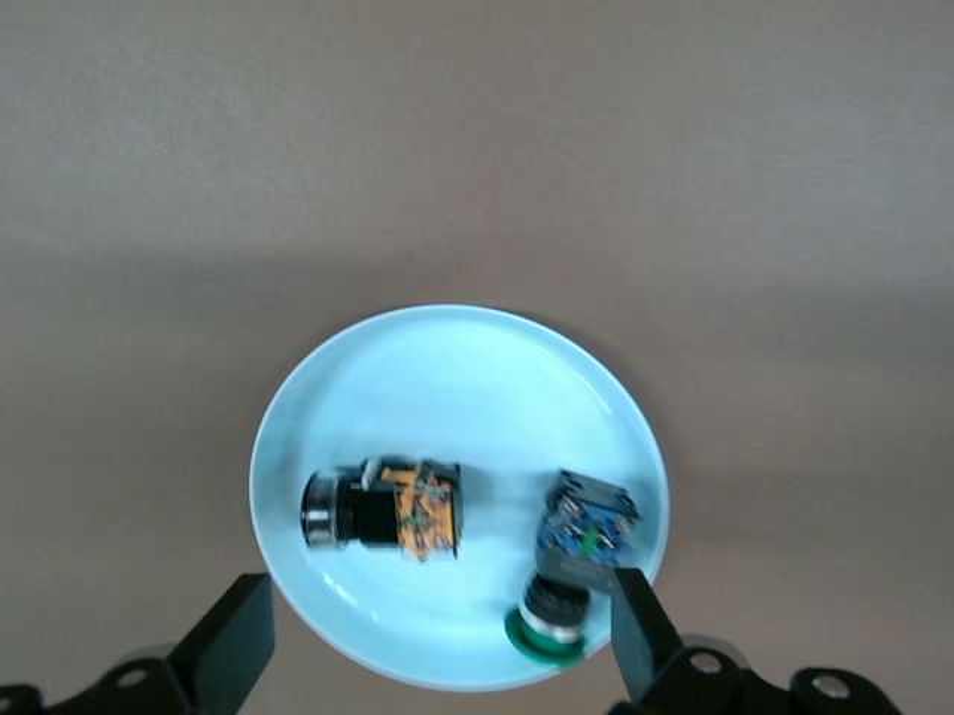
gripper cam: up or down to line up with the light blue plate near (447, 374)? up
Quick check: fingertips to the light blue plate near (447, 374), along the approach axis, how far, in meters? 0.097
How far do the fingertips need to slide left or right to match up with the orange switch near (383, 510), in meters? left: 0.031
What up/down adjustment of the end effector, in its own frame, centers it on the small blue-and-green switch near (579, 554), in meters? down: 0.024
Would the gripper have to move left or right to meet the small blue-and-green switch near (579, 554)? right
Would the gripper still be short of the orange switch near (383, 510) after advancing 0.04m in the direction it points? yes
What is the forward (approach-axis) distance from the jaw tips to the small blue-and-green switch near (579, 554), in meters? 0.074
